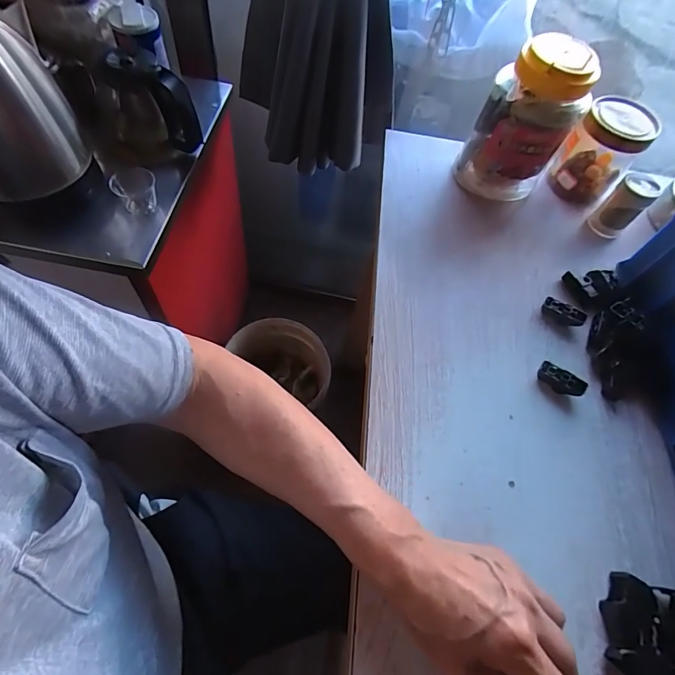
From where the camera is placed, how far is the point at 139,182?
1.705 feet

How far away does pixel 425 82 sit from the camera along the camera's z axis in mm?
959

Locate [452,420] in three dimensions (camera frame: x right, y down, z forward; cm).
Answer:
(11.5, 8.3, 40.9)

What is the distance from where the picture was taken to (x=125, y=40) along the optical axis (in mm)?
539

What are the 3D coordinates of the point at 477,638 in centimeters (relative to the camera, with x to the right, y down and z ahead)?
(8.8, 19.0, 25.9)

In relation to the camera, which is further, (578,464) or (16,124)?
(16,124)

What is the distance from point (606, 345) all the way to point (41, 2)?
31.51 inches

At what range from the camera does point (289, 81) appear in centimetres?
57.3

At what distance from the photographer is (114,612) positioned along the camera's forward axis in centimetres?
30.7

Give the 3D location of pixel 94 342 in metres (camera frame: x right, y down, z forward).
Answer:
(-0.162, 0.003, 0.265)

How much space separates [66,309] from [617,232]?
2.071 ft

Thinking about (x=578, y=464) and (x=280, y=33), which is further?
(x=280, y=33)

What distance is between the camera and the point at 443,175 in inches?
22.69

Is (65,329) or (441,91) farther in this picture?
(441,91)

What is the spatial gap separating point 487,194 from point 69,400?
0.543 metres

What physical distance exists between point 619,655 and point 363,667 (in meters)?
0.195

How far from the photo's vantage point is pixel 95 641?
0.279 m

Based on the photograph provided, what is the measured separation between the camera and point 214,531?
0.504 meters

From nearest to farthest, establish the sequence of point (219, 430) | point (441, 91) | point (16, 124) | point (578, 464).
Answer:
point (219, 430) → point (578, 464) → point (16, 124) → point (441, 91)

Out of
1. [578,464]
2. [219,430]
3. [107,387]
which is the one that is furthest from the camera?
[578,464]

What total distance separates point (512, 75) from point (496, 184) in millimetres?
126

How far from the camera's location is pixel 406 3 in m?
0.848

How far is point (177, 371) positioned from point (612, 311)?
1.516 feet
